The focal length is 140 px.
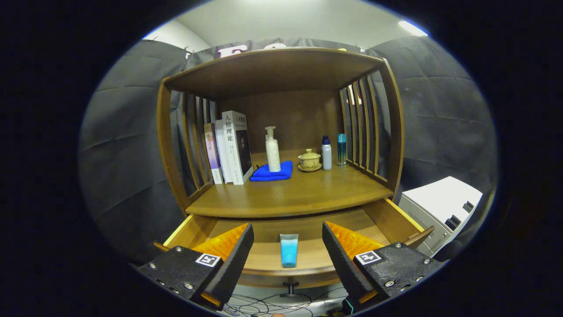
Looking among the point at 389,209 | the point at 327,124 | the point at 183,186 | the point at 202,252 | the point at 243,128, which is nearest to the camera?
the point at 202,252

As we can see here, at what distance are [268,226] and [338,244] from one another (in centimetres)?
31.8

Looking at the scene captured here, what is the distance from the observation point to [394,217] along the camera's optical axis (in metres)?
0.234

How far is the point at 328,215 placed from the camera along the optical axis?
394mm

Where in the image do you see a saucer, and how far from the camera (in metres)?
(309, 168), 0.503 metres

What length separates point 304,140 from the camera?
59.3 centimetres

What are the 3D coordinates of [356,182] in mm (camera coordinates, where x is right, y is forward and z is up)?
(205, 375, -58)

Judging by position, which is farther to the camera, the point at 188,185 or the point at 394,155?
the point at 188,185

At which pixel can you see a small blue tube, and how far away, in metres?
(289, 249), 0.267 metres

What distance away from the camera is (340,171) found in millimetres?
479

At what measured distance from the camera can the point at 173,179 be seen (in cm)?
26.8

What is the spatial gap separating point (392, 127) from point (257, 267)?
0.469 meters

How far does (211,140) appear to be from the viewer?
42.4 cm

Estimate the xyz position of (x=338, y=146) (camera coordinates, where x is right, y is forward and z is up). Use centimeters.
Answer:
(20.4, 51.6, 7.6)

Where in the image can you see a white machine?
(444, 206)

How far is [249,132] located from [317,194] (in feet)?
1.330

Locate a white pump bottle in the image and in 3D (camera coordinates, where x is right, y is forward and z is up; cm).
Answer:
(272,149), at (-4.3, 49.2, 5.7)

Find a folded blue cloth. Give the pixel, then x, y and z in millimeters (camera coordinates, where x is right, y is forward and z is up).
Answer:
[269, 176], at (-51, 472, -45)

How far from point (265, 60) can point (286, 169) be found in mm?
391

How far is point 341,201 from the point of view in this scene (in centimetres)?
29.2

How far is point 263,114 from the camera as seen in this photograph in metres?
0.556

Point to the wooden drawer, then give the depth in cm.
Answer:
(398, 218), 22.0 cm

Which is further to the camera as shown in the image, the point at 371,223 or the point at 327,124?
the point at 327,124
